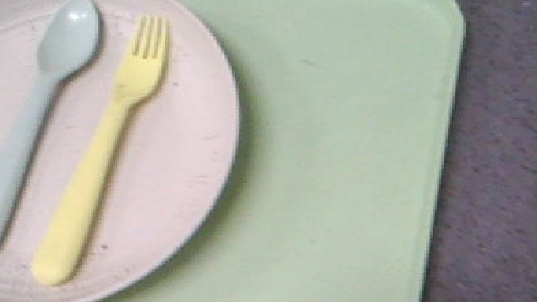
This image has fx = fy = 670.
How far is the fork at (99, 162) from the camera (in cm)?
37.6
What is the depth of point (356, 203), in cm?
34.9
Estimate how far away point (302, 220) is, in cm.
34.7
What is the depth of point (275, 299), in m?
0.330
